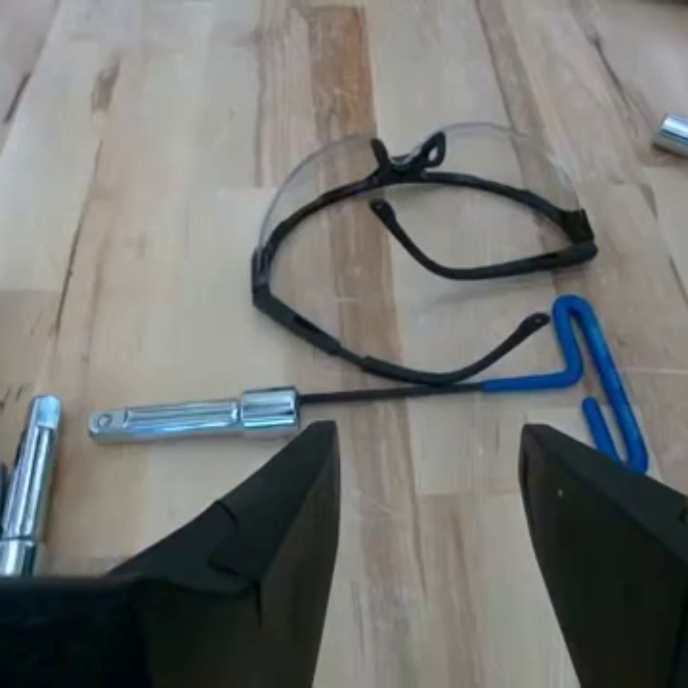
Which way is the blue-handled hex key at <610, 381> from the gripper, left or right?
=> right
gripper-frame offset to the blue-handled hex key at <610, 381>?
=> 3.1 in to the right, 1.5 in down and 4.6 in forward
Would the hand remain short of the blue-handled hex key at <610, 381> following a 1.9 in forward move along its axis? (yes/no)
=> yes
